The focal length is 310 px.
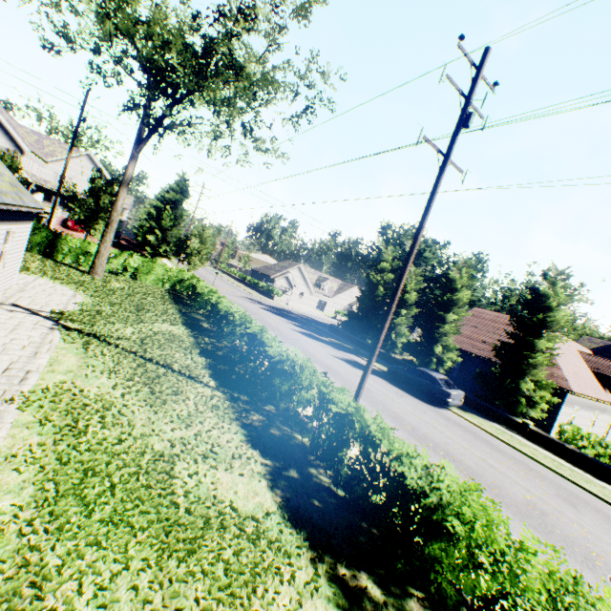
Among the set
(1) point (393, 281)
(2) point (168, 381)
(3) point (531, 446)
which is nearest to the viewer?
(2) point (168, 381)

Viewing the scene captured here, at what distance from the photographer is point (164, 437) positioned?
6629 millimetres

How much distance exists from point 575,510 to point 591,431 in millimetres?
19827

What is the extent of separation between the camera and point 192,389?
925cm

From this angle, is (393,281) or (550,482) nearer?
(550,482)

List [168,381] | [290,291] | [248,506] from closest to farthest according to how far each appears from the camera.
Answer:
[248,506]
[168,381]
[290,291]

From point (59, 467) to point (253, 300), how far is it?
34513 mm

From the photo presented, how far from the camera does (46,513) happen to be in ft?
13.5

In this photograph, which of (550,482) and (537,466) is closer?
(550,482)

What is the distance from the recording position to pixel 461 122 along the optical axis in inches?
339

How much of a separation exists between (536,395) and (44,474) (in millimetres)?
23733

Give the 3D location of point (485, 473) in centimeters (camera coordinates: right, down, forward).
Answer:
(638, 594, 1084)

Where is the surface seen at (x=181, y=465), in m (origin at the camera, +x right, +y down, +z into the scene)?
(-2.42, 3.14, 5.99)

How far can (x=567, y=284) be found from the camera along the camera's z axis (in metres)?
19.2

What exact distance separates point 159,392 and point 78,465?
3303 millimetres

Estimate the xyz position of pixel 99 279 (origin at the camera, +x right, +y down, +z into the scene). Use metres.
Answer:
(-13.14, -1.68, 19.52)

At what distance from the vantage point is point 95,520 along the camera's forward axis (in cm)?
429

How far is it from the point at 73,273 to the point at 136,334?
407 inches

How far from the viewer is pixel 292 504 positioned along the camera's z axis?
19.5ft

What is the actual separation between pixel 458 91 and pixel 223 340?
1359 centimetres

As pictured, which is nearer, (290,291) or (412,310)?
(412,310)

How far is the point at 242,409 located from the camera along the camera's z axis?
9.00 meters

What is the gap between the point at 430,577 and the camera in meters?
4.78
